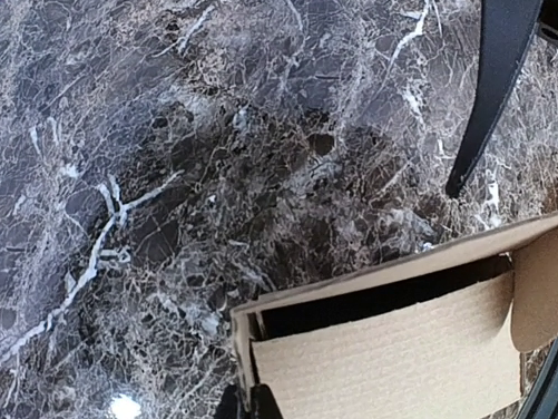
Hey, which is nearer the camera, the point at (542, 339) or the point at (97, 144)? point at (542, 339)
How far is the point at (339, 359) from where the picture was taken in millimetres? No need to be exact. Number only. 125
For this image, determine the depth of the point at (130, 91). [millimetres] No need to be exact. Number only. 241
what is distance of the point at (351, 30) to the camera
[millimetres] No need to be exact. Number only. 263
